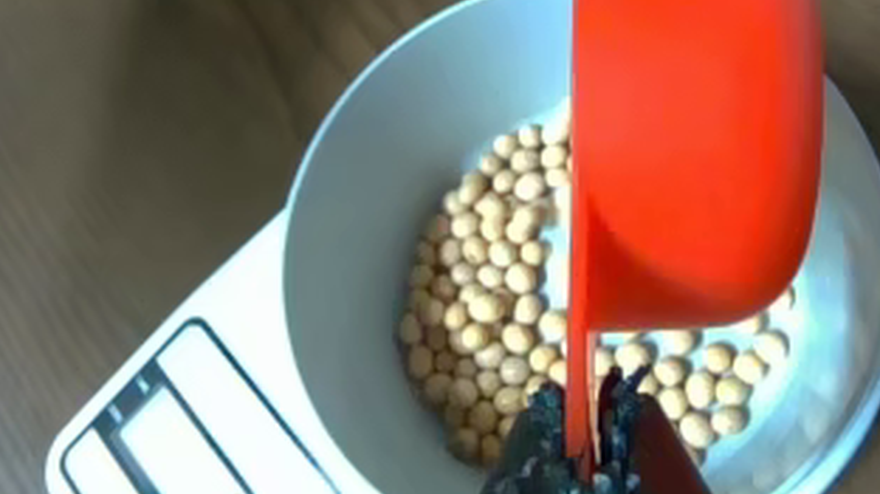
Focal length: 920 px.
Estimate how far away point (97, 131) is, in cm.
30.5
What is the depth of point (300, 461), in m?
0.229
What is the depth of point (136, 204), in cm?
29.1
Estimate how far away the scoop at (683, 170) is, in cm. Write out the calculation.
Real size ≈ 2.8 cm
Edge pixels: (573, 168), (818, 173)
Size in the image = √((818 − 573)² + (173 − 168)²) = 245 px
Distance = focal length × real size / size in the image = 920 × 2.8 / 245 = 10.5 cm
